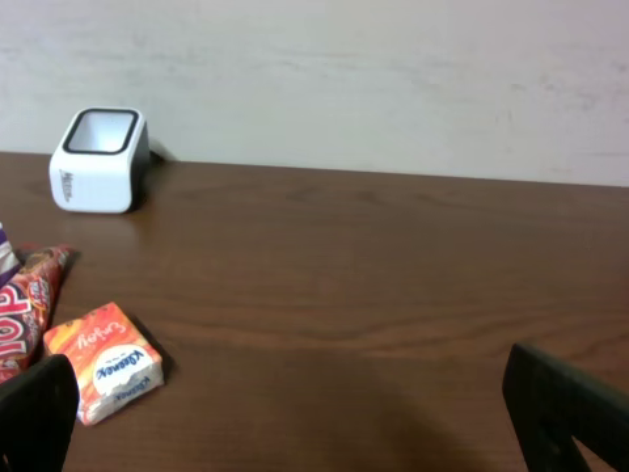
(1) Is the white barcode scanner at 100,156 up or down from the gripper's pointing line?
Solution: The gripper should go down.
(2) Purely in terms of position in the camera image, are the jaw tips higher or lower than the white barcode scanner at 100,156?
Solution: The jaw tips are lower in the camera image.
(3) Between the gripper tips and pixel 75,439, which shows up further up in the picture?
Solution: The gripper tips are further up in the picture.
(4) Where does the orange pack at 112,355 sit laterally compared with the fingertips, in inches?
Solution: My estimate is 4.2 inches left.
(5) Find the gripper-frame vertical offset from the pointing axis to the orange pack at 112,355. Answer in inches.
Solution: The gripper's vertical error to the orange pack at 112,355, expressed in its own frame, is 4.2 inches down.
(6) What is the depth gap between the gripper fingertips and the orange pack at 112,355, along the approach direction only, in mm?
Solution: Approx. 136 millimeters.
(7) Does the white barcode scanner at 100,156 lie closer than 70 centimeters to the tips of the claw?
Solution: Yes.
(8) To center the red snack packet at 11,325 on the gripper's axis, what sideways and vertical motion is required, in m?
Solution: It's 0.194 meters left and 0.113 meters down in the gripper's frame.
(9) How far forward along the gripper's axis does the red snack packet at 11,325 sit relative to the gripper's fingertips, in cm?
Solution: 17.4 centimeters from the fingertips.
